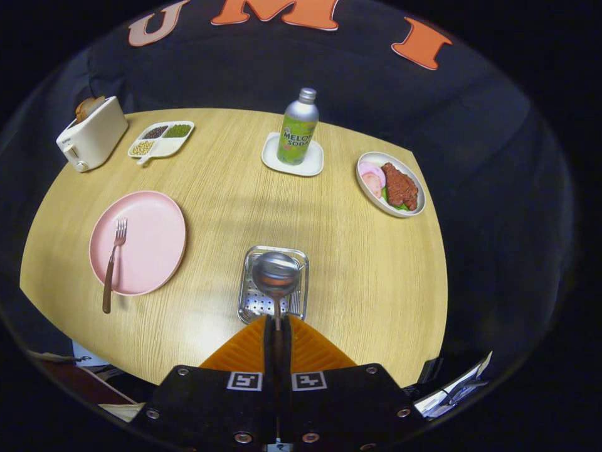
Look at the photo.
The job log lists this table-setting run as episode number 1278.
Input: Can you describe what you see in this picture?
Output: A gripper holds a metal spoon or ladle over a metal tray on a wooden table set with a pink plate and fork, a toaster, a divided dish, a bottle and a bowl of food.
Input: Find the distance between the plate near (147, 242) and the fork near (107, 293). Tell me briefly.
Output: 126 millimeters
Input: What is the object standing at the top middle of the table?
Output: A green and silver soda bottle
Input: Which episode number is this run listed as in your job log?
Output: This run is listed as episode number 1278.
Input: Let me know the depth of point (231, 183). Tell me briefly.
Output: Maybe 368 millimeters.
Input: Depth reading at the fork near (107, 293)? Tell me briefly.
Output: 180 millimeters from the camera.
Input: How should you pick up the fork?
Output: Grip it gently by the handle
